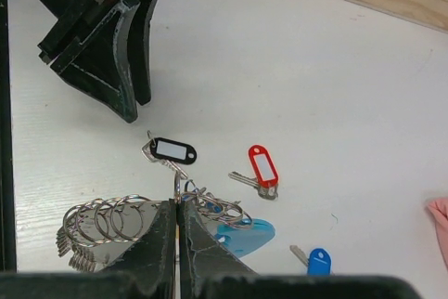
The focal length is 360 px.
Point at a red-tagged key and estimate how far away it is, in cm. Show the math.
Pixel: (264, 169)
Endpoints: (256, 145), (271, 186)
Apparent span = sqrt((271 - 256)**2 + (186 - 145)**2) = 44 px
Real span ~ 4.8 cm
Depth = focal length * real span / apparent span = 360 * 4.8 / 44 = 39.3 cm
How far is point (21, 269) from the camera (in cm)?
29.7
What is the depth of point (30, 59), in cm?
37.3
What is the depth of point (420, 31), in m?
0.51
